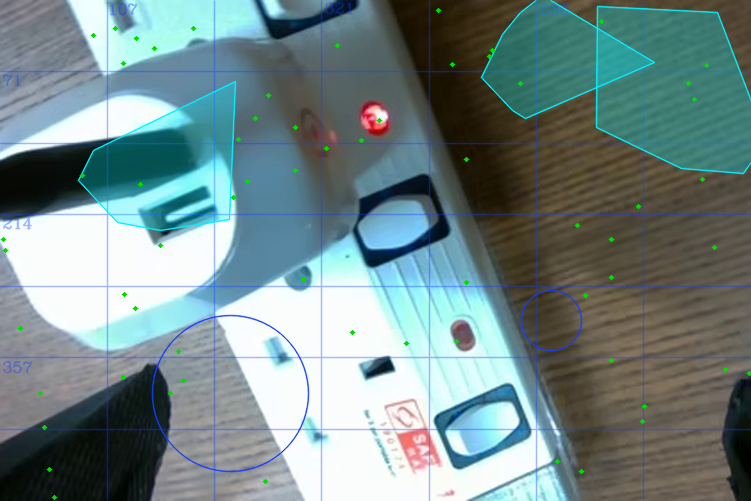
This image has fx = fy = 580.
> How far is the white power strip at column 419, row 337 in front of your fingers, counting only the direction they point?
36 mm.
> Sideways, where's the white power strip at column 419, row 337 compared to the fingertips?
7 mm left.
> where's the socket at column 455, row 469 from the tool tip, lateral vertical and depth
1 mm right, then 47 mm down, then 27 mm forward.
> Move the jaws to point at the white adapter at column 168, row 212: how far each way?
48 mm left, then 26 mm up.
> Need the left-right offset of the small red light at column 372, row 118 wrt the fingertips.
17 mm left.
